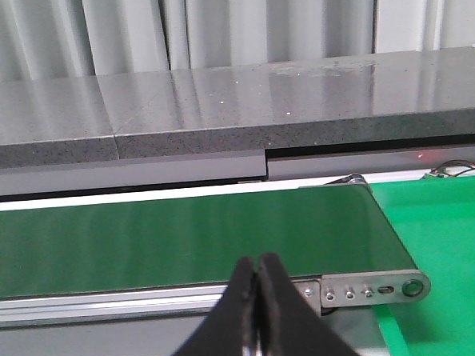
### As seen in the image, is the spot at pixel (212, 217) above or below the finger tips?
In the image, the spot at pixel (212, 217) is above the finger tips.

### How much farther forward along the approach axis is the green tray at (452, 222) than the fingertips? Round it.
Roughly 13 in.

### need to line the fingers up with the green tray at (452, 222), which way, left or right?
From what I can see, right.

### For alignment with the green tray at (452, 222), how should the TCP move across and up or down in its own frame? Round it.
The gripper should go 9 in to the right and 6 in down.

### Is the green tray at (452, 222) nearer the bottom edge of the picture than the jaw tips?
No.

